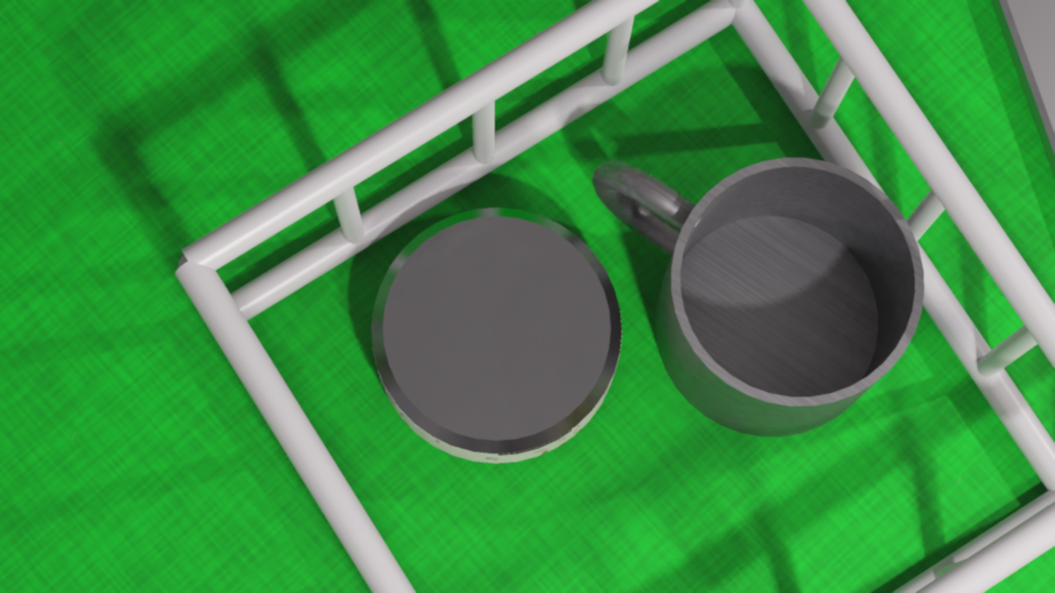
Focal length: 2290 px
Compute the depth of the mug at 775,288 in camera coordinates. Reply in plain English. Looking through the camera, the mug at 775,288 is about 808 mm away.
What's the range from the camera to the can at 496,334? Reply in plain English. The camera sees the can at 496,334 at a depth of 771 mm.
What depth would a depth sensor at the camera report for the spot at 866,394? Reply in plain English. Relative to the camera, the spot at 866,394 sits at a depth of 805 mm.
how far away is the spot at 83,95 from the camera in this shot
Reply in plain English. The range from the camera to the spot at 83,95 is 821 mm.
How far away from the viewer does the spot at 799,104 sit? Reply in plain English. The camera depth at the spot at 799,104 is 812 mm.
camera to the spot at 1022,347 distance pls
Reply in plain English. In camera coordinates, the spot at 1022,347 has a depth of 736 mm.
